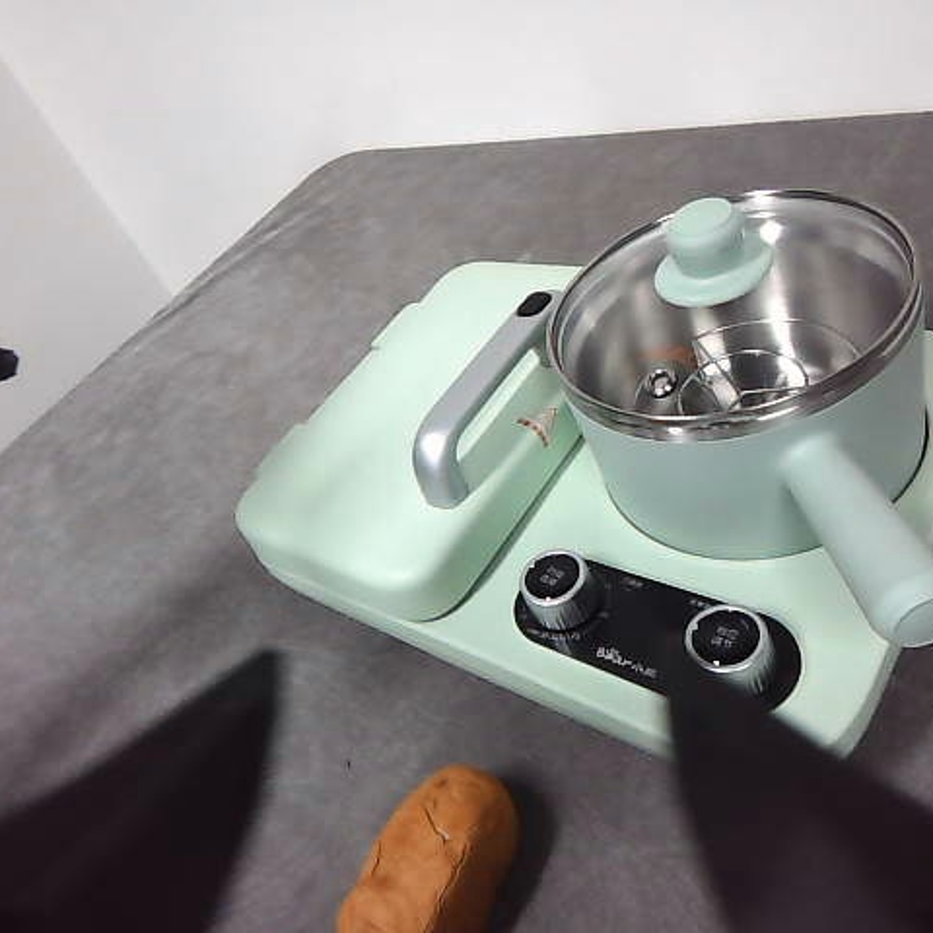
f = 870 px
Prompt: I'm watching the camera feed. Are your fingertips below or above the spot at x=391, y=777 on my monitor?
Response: above

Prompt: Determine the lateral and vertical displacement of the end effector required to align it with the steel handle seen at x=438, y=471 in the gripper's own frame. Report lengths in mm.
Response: left by 13 and down by 86

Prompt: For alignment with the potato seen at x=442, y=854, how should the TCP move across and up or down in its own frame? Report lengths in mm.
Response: left by 10 and down by 209

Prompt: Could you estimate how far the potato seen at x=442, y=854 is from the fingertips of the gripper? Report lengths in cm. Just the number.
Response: 27.3

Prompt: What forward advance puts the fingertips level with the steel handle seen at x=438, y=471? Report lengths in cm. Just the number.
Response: 29.3

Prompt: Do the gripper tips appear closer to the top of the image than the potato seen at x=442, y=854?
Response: yes

